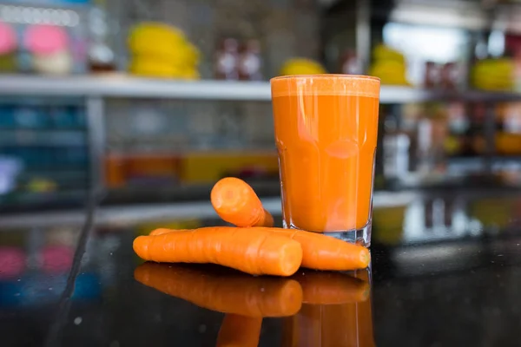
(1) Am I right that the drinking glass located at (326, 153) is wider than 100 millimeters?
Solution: No
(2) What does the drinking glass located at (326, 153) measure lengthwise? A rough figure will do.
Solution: 128 millimeters
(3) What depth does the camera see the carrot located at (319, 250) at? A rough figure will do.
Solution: 491 millimeters
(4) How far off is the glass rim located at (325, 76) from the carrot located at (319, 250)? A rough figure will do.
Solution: 139 millimeters
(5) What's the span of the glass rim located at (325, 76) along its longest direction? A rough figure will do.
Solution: 82 millimeters
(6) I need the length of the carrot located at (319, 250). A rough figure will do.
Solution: 150 millimeters
